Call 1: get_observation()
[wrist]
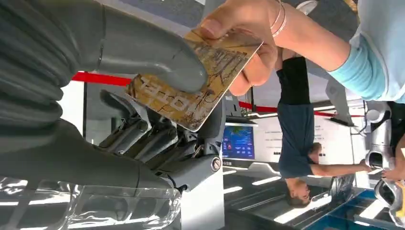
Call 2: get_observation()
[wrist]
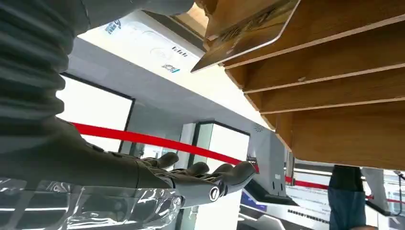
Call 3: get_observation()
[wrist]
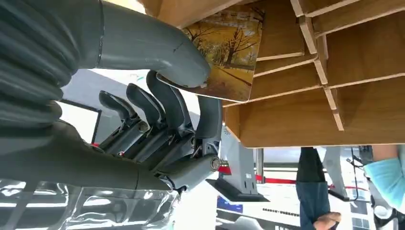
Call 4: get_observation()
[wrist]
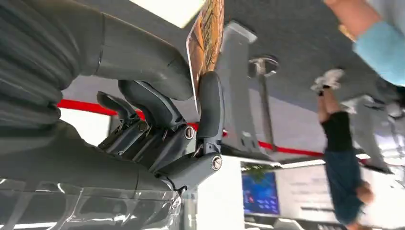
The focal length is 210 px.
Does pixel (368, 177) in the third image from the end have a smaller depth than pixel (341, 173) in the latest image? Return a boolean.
false
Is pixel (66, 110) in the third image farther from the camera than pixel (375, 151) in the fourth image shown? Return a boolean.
true
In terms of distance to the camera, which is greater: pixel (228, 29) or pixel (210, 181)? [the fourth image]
pixel (210, 181)
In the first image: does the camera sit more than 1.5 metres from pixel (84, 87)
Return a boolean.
true
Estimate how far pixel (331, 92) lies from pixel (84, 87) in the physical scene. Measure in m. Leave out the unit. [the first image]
3.40
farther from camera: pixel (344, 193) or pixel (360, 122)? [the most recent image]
pixel (360, 122)
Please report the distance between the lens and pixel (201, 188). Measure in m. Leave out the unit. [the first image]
3.34
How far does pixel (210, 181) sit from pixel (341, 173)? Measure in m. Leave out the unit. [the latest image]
1.77
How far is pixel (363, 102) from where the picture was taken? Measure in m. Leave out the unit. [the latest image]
2.69
